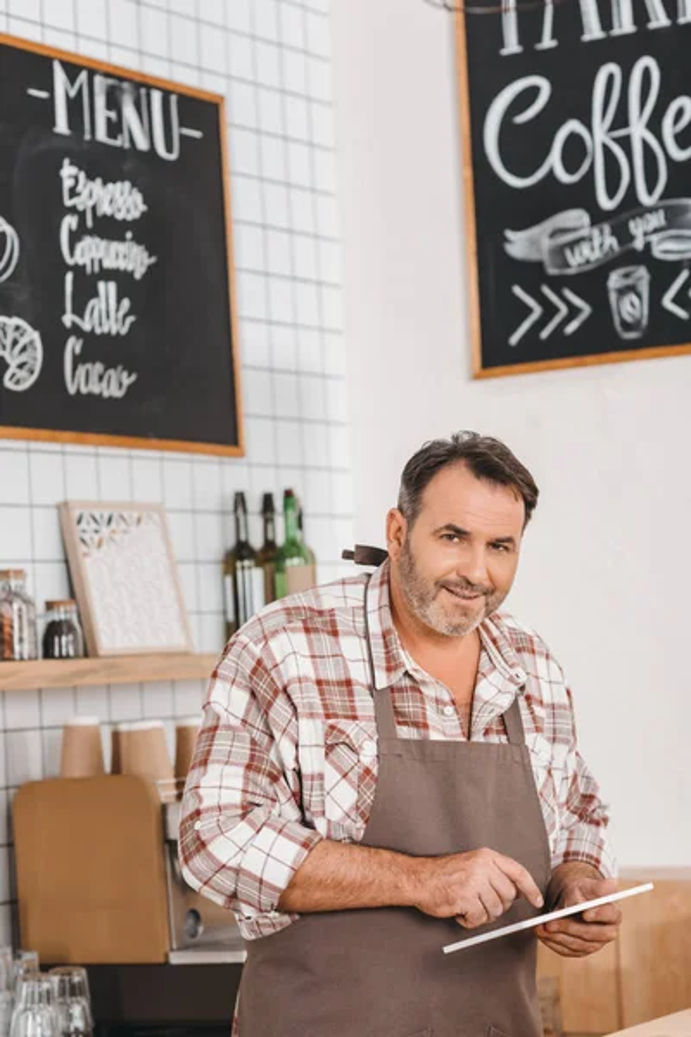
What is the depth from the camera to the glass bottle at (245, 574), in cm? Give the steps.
Edge pixels: (240, 491), (245, 623)
Actual size across the line of sight ≈ 34.5 cm
Apparent size = √((245 - 240)² + (623 - 491)²) = 132 px
Focal length ≈ 1700 px
Depth = focal length × actual size / apparent size = 1700 × 34.5 / 132 = 444.3 cm
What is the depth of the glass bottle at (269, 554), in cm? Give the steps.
Edge pixels: (271, 493), (265, 602)
Actual size across the line of sight ≈ 29.1 cm
Apparent size = √((271 - 265)² + (602 - 493)²) = 109 px
Depth = focal length × actual size / apparent size = 1700 × 29.1 / 109 = 453.9 cm
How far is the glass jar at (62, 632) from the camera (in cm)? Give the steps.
Edge pixels: (62, 599), (62, 659)
Actual size across the line of sight ≈ 13.5 cm
Apparent size = 659 - 599 = 60 px
Depth = focal length × actual size / apparent size = 1700 × 13.5 / 60 = 382.5 cm
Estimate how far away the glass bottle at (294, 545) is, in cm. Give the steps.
Edge pixels: (290, 488), (290, 595)
Actual size across the line of sight ≈ 28.1 cm
Apparent size = 595 - 488 = 107 px
Depth = focal length × actual size / apparent size = 1700 × 28.1 / 107 = 446.4 cm
